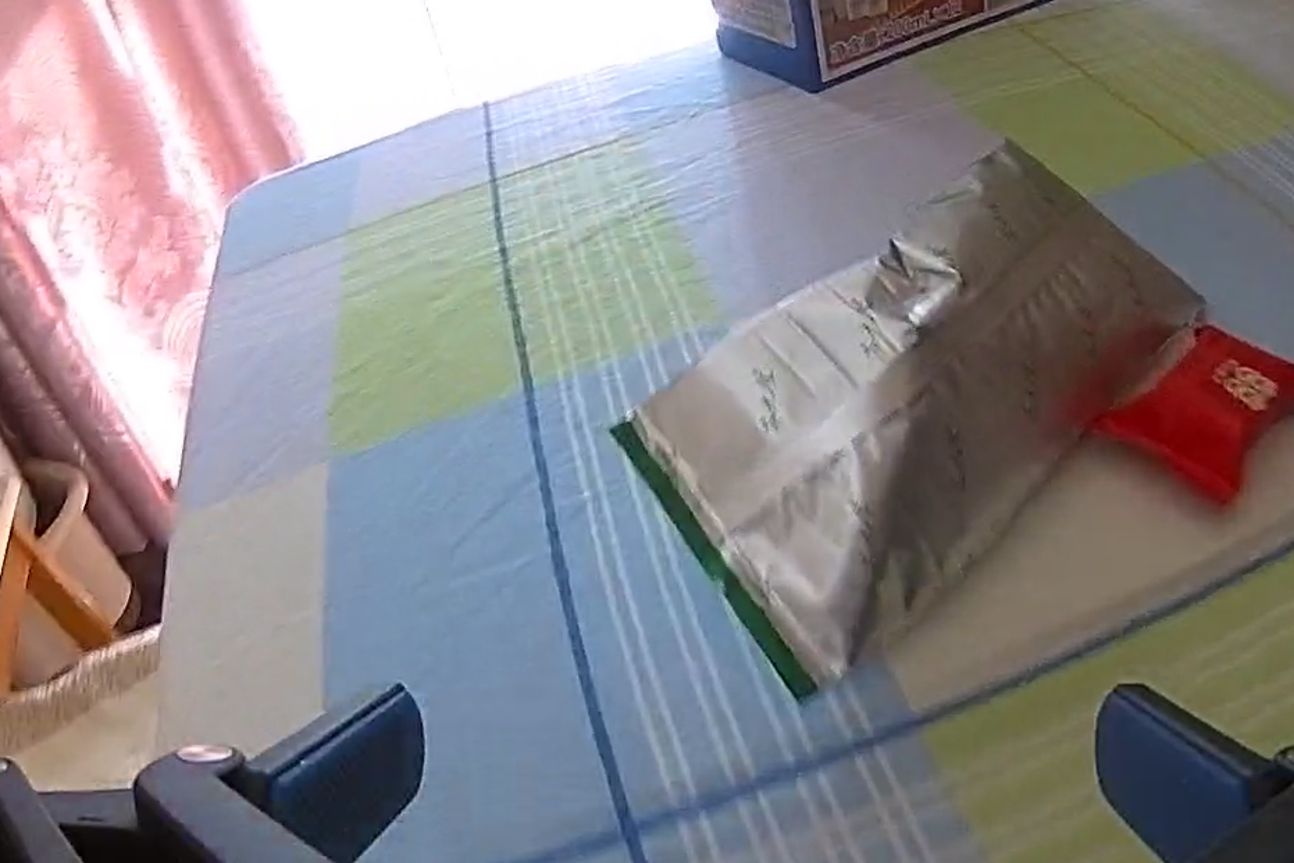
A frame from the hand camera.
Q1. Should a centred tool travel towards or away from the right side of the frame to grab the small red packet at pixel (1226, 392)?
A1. towards

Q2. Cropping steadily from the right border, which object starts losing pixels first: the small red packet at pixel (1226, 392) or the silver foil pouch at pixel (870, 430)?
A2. the small red packet

